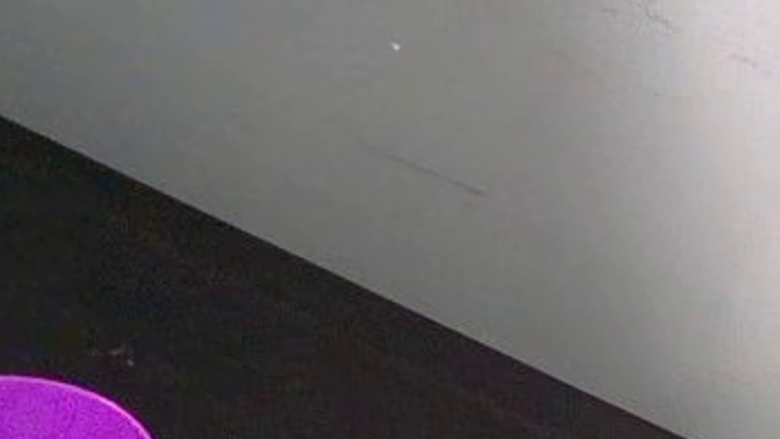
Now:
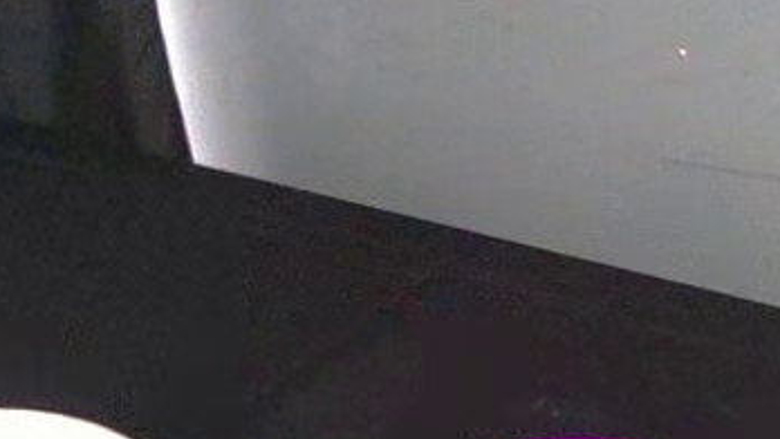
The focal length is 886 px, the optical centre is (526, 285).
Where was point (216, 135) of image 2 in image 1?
out of view
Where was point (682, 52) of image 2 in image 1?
[396, 47]
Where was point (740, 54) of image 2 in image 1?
[446, 63]
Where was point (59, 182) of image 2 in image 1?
out of view
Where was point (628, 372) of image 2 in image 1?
[220, 336]
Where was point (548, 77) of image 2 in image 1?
[262, 37]
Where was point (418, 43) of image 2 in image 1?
out of view
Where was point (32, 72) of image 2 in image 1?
out of view
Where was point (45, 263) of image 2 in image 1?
out of view
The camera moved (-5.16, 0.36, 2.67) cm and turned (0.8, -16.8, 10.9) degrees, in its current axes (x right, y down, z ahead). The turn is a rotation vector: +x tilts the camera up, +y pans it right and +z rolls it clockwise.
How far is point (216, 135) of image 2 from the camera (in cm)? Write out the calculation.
Same point in image 1: out of view, so can't triangulate
Depth by eye ~ 98.9 cm
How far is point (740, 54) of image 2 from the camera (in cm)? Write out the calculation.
Same point in image 1: (446, 63)
Lens distortion: small
Corrected for the turn = (446, 63) rotated by (-0.8, 16.8, -10.9) degrees = (667, 68)
Shift in x = 667 - 740 = -73 px
Pixels from centre = 667 - 526 = 141 px
Depth = (focal length * move right - pixels from centre * move ahead) / shift = (886 * (-5.16) - 141 * 2.67) / (-73) = (-4571.76 - 376.47) / (-73) = -4948.23 / (-73) = 67.8 cm
